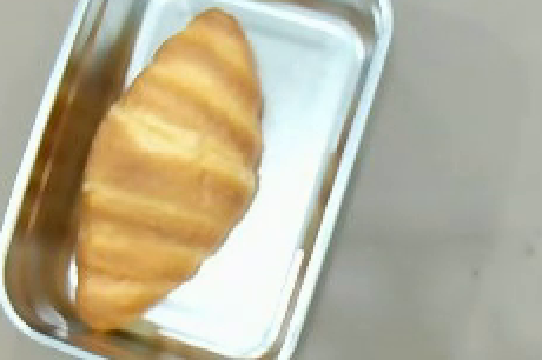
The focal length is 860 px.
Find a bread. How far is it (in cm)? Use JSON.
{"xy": [173, 163], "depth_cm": 33.6}
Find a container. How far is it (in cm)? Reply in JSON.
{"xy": [220, 340], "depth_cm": 38.0}
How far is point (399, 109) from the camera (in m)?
0.383
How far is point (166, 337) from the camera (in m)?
0.379
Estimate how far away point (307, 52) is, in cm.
38.3
